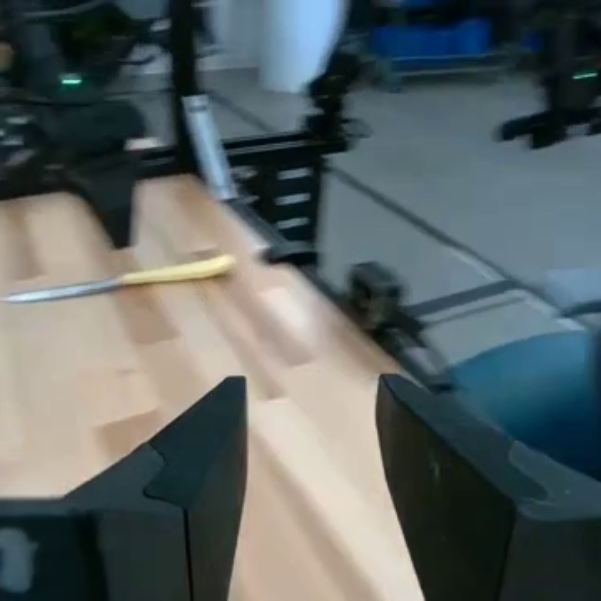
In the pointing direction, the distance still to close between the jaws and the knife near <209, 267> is four hundred twenty-five millimetres.
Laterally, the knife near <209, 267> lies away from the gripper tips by sixty-nine millimetres to the left.
